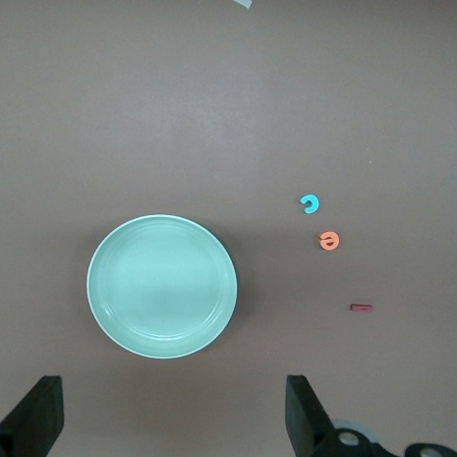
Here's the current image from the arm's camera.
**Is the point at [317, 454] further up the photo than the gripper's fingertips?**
no

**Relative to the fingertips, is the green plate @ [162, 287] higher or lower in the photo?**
higher

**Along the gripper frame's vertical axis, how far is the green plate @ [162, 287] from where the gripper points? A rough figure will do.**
down 3 centimeters

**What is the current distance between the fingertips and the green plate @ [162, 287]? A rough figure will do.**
36 centimeters

